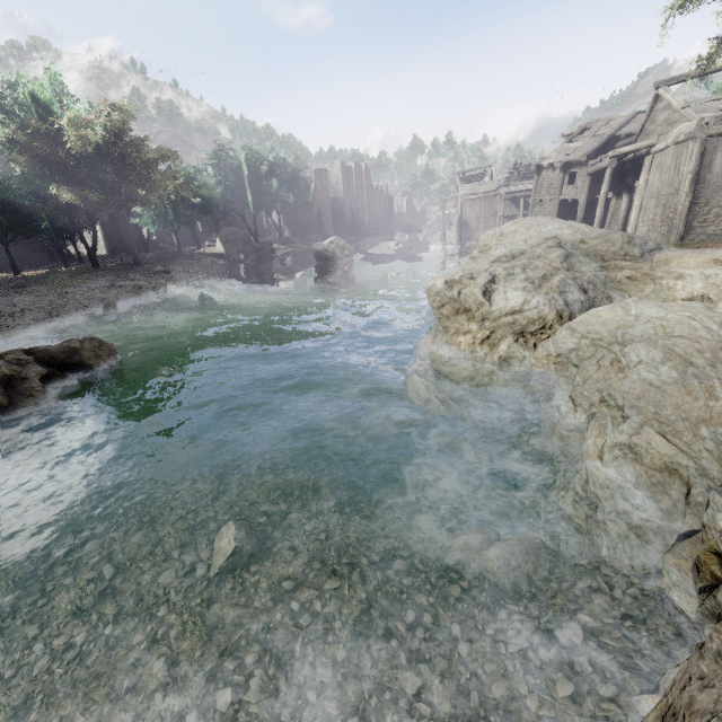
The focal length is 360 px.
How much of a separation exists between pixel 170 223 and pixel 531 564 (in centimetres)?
3890

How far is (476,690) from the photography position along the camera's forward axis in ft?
11.9

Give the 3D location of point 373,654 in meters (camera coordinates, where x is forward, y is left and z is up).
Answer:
(4.07, -0.15, -3.31)

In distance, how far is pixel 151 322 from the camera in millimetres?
18359

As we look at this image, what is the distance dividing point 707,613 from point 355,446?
6.36m

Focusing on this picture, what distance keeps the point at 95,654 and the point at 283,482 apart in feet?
11.1

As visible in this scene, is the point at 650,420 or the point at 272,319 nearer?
the point at 650,420

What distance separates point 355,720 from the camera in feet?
11.5

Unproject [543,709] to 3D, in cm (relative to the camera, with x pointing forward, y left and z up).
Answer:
(344, -174, -332)

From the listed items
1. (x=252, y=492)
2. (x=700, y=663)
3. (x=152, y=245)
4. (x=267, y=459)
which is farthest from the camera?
(x=152, y=245)

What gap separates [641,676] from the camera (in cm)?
345

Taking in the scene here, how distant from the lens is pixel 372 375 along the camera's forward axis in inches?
481

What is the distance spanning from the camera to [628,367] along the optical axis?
6516 millimetres

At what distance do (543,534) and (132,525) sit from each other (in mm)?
7196

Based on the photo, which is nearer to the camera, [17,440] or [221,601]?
[221,601]

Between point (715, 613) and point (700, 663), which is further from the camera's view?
point (715, 613)

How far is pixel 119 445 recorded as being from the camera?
883cm

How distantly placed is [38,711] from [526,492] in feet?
24.1

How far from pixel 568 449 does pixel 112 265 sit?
32271mm

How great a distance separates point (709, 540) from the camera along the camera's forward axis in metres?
3.62

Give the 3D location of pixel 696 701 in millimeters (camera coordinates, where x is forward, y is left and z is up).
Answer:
(2355, -2190, -2219)

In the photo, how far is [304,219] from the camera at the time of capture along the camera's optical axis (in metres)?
59.8

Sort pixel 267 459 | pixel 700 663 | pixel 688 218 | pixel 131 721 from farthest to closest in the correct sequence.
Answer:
pixel 688 218 > pixel 267 459 > pixel 131 721 > pixel 700 663
